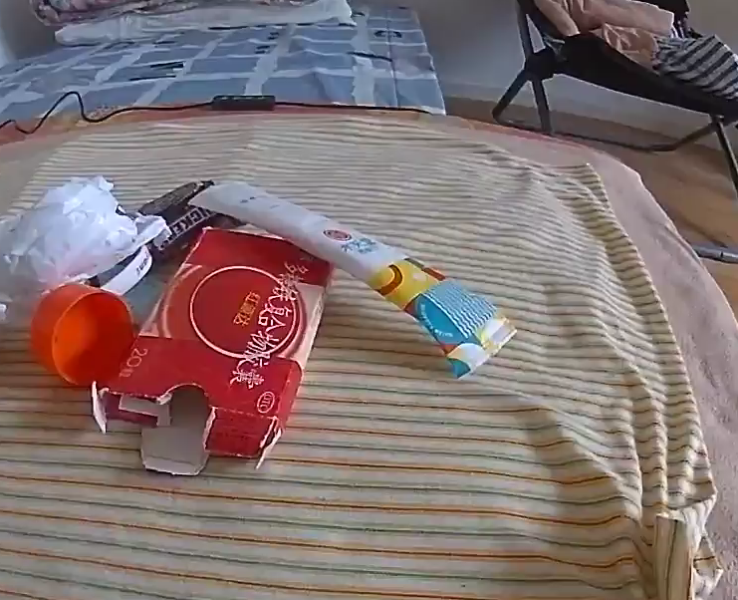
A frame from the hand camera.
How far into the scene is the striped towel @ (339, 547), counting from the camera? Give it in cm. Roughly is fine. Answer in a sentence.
In camera coordinates, the striped towel @ (339, 547) has a depth of 21 cm.
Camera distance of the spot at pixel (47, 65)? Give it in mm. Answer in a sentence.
In this image, the depth of the spot at pixel (47, 65) is roughly 1125 mm.
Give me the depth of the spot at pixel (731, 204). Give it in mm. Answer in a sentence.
The spot at pixel (731, 204) is at a depth of 1465 mm.
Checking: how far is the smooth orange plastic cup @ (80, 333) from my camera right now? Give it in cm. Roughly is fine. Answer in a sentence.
The z-distance from the camera to the smooth orange plastic cup @ (80, 333) is 26 cm.
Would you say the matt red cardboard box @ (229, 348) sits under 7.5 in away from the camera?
no
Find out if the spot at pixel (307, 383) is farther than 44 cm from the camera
no
